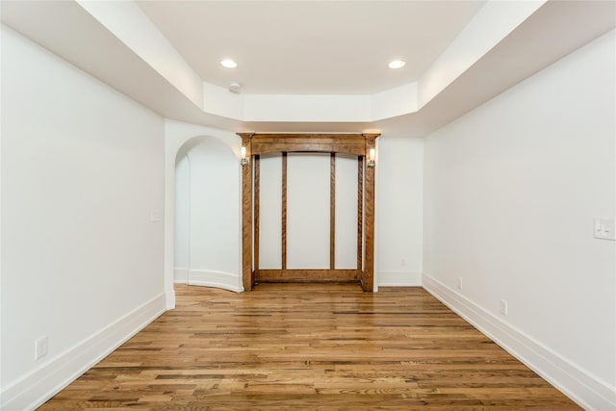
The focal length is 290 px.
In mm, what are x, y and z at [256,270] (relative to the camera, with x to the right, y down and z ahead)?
(-794, 1009, 4453)

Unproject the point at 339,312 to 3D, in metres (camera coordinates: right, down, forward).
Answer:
(0.36, 1.22, 3.31)

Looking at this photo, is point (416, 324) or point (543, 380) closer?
point (543, 380)

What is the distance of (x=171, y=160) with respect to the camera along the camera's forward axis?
11.1 ft

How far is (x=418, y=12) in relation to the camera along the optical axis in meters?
1.99

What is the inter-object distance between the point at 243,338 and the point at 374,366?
1.21 metres

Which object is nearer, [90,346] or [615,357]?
[615,357]

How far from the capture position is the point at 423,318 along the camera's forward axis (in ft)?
10.4

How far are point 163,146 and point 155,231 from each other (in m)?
0.97

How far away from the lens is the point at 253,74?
297cm

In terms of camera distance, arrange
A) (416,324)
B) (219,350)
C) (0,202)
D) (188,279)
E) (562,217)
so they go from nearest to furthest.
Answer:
(0,202) < (562,217) < (219,350) < (416,324) < (188,279)

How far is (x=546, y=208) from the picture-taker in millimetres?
2111

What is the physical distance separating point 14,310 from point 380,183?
4051mm

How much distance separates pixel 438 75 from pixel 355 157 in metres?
2.01

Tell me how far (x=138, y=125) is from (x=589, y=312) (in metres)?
3.84

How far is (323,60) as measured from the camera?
266cm

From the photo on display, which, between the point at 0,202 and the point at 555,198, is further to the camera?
the point at 555,198

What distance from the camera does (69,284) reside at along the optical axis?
6.75 ft

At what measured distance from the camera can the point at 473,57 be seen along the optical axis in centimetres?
207

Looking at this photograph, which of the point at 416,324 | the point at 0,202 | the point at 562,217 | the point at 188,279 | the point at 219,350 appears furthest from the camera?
the point at 188,279

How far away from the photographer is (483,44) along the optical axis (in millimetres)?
1928

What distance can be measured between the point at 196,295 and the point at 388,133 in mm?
3493

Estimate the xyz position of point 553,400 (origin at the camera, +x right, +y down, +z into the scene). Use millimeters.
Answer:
(1571, 1248, 1845)
